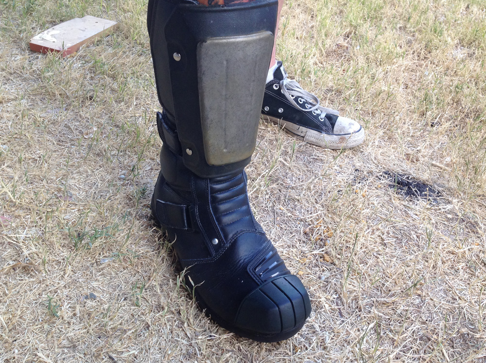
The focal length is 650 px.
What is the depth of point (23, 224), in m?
1.021
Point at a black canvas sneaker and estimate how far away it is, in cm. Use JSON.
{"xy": [307, 114], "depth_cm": 124.9}
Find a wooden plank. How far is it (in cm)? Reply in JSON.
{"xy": [71, 34], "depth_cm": 143.7}
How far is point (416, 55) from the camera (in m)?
1.589
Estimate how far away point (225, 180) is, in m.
0.953
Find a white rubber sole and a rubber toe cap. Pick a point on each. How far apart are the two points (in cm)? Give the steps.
White rubber sole: at (320, 136), depth ≈ 125.4 cm
Rubber toe cap: at (275, 308), depth ≈ 89.4 cm
Gap in the image plane ≈ 28.2 cm
Depth gap = 125.4 - 89.4 = 36.0 cm
Distance = √(gap in the image plane² + depth gap²) = √(28.2² + 36.0²) = 45.7 cm
